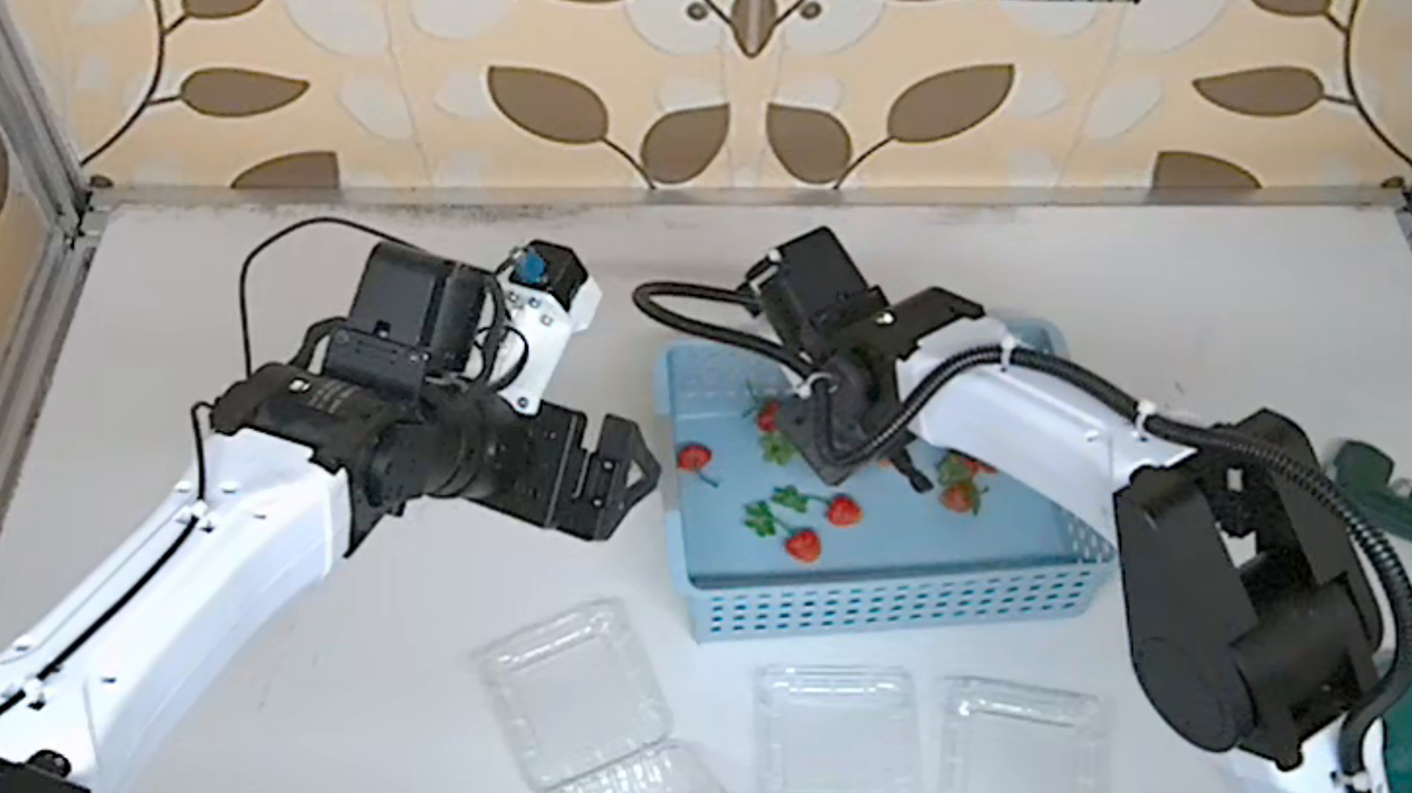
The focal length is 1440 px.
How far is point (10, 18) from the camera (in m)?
1.139
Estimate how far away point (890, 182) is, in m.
1.265
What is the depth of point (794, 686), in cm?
95.1
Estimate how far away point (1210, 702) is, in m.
0.610
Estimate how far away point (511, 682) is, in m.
0.949
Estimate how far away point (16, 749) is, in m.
0.455
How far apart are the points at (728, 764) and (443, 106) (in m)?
0.594
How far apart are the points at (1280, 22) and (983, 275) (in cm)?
30.5
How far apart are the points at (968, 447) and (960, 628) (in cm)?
25.4
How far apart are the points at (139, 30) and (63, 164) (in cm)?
16.9
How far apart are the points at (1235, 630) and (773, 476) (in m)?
0.470
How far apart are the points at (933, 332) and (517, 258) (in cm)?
22.9
